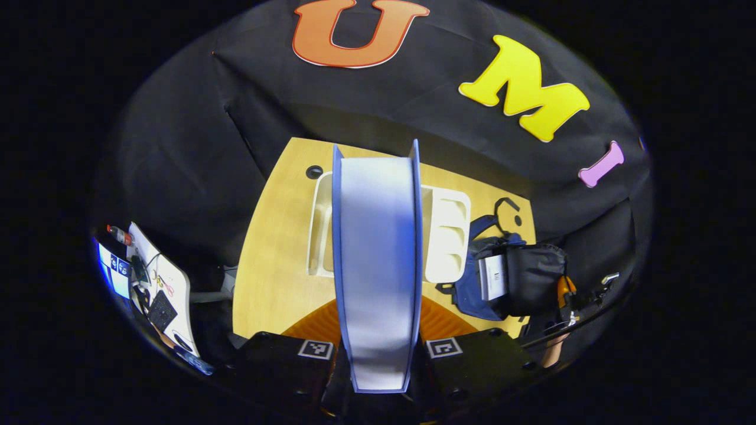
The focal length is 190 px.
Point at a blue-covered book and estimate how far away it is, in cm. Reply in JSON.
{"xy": [376, 260], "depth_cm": 9.5}
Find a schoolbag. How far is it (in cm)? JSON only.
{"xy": [508, 277], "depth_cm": 46.7}
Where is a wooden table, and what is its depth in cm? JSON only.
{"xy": [271, 260], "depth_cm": 41.6}
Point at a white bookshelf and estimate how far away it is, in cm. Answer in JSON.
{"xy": [446, 238], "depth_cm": 38.4}
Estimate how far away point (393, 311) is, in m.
0.090
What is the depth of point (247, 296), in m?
0.361
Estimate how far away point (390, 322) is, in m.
0.089
